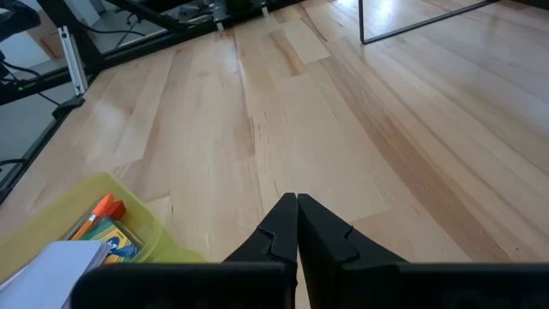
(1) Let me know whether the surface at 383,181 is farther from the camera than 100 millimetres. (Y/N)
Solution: Y
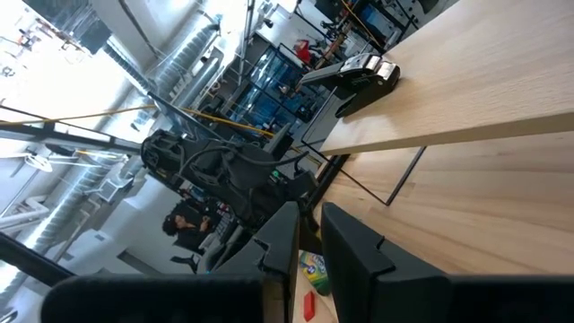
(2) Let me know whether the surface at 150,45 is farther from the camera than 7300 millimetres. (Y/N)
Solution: N
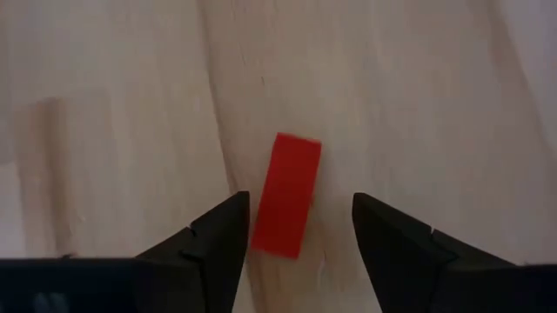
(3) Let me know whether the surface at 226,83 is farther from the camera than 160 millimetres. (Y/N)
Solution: N
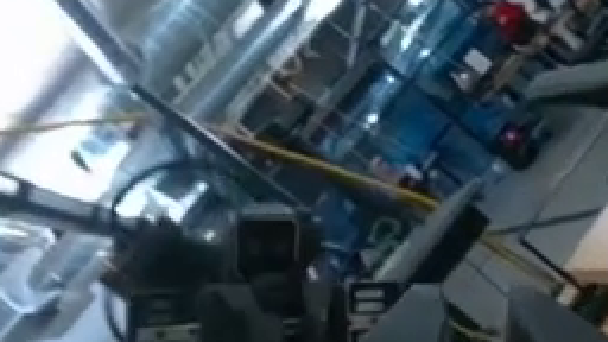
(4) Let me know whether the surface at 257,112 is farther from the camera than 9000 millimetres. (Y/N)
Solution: N
